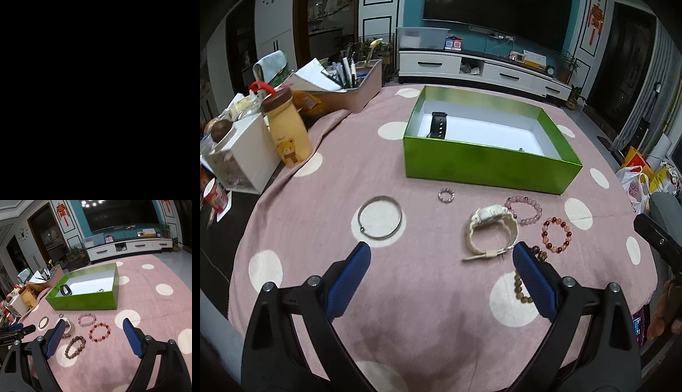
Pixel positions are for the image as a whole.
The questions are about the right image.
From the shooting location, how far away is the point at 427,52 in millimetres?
1389

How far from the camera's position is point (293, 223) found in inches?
7.90

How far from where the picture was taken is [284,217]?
0.664 feet

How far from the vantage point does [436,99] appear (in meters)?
0.371

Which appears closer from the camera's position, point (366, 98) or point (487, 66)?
point (366, 98)

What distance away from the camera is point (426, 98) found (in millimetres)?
368

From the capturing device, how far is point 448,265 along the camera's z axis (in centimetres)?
19.9

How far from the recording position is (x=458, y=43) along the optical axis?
141.7 centimetres

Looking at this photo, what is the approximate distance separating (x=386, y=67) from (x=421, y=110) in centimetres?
167.7

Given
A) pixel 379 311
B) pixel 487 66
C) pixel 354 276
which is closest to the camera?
pixel 354 276

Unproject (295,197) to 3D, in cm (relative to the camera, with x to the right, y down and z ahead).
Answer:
(-23.0, 1.1, 22.7)

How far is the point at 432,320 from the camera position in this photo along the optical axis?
0.517 ft

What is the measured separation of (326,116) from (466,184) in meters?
0.346

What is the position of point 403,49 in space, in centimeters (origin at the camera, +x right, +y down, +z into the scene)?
(-35.8, -135.7, 136.3)

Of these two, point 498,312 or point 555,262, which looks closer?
point 498,312

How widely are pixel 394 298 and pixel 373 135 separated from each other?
292 millimetres

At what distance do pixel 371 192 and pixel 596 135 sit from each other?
2546 mm

